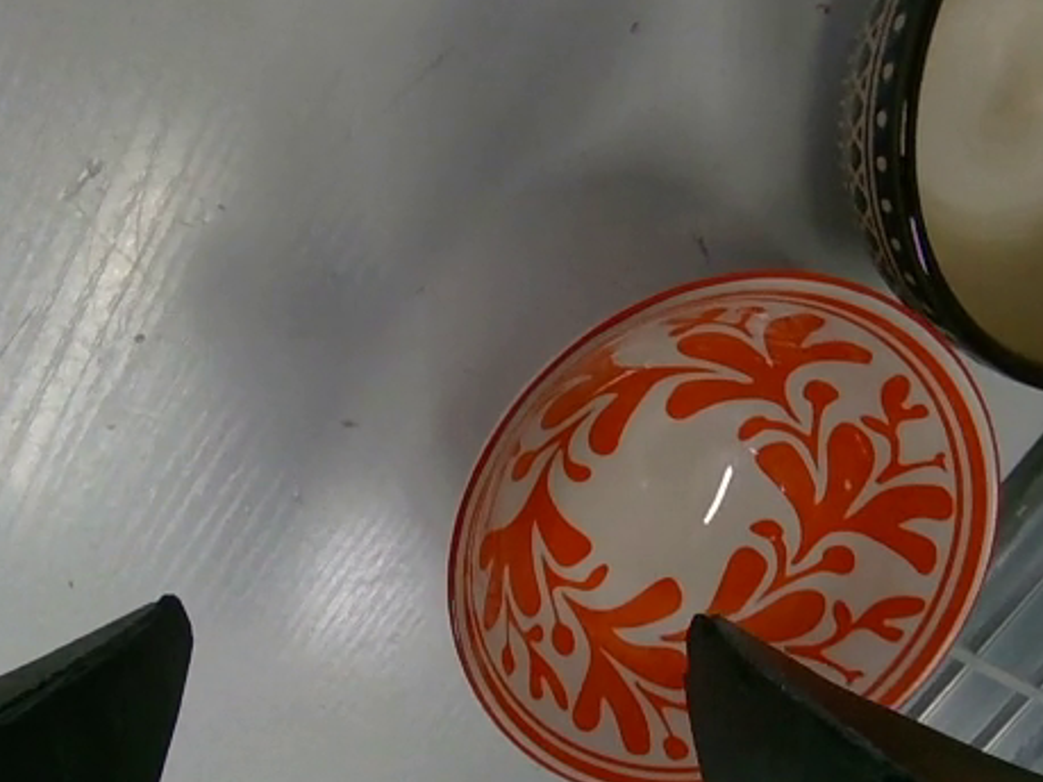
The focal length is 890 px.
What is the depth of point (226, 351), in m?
0.203
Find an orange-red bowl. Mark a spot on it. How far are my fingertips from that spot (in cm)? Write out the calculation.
Where the fingertips would meet: at (433, 630), depth ≈ 14.9 cm
Orange-red bowl: at (721, 528), depth ≈ 22.4 cm
Forward = object depth − fingertip depth = 22.4 − 14.9 = 7.5 cm
Right of the fingertips ≈ 6.9 cm
Down from the fingertips ≈ -1.7 cm
Distance = √(forward² + right² + down²) = √(7.5² + 6.9² + (-1.7)²) = 10.3 cm
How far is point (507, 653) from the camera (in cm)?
19.3
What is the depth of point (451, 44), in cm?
18.6
